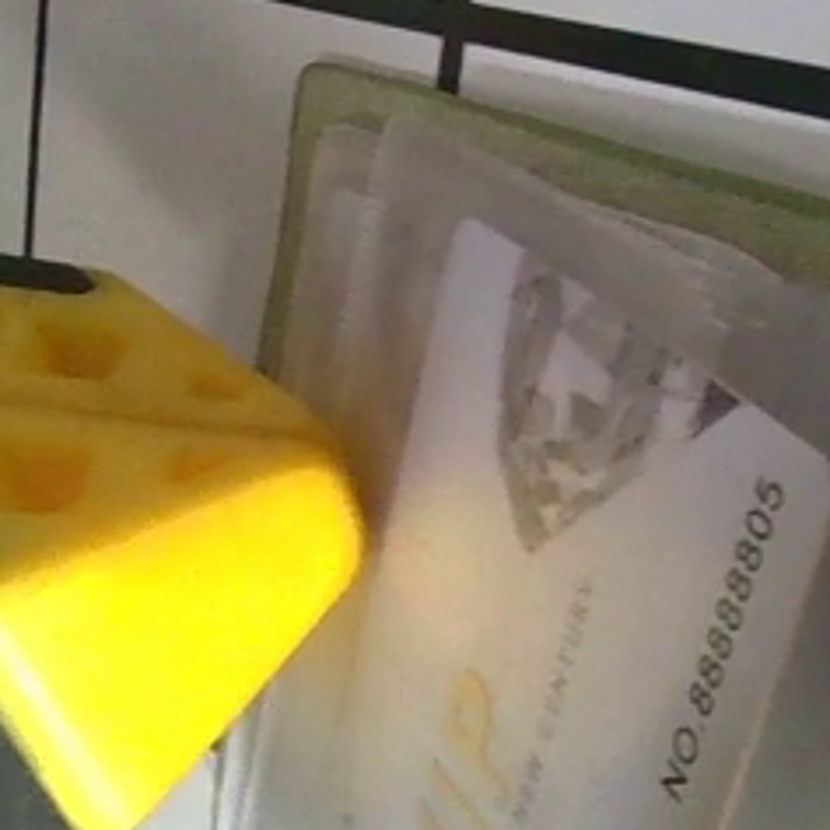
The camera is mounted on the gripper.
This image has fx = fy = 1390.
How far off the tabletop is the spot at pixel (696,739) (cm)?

about 1.6 cm

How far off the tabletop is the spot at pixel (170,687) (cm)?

about 3.3 cm

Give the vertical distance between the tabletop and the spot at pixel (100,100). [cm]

about 0.0 cm

